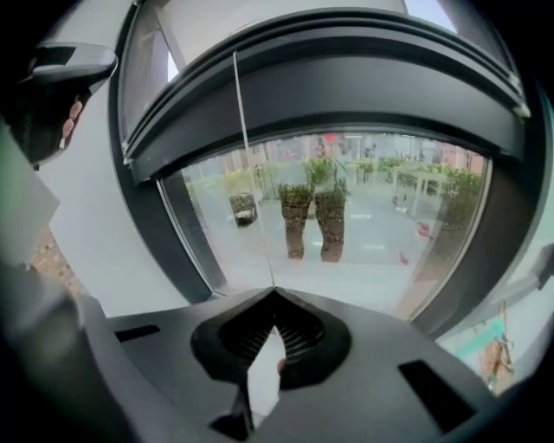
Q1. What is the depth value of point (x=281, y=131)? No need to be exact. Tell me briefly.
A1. 16 cm from the camera.

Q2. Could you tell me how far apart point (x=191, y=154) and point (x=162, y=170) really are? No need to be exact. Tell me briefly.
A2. Estimated: 12 cm.

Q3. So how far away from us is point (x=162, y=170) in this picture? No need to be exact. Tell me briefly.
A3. 22 cm from the camera.

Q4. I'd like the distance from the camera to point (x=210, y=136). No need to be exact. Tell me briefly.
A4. About 14 cm from the camera.

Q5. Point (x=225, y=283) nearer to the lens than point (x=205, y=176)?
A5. No

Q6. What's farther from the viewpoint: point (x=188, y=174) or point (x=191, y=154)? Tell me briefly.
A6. Looks like point (x=188, y=174).

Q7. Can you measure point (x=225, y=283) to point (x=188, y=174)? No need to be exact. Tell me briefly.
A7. About 45 cm.

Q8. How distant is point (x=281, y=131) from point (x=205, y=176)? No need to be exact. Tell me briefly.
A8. Best guess: 24 cm.

